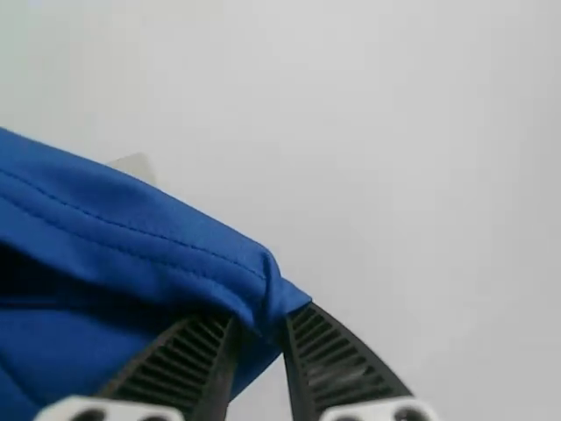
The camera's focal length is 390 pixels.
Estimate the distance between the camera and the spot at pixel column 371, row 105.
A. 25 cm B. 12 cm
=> A. 25 cm
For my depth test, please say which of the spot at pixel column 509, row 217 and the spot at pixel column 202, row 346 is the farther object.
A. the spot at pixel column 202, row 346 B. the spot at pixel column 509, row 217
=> B. the spot at pixel column 509, row 217
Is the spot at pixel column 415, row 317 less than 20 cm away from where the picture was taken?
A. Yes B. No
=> B. No
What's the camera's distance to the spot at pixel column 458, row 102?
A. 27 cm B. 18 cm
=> A. 27 cm
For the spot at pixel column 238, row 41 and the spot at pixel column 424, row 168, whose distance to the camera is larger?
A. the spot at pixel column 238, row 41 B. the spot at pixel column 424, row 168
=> B. the spot at pixel column 424, row 168
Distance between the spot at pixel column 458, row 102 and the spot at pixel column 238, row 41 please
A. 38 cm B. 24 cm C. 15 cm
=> C. 15 cm
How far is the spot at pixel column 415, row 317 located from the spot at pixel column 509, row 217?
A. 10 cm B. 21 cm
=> A. 10 cm
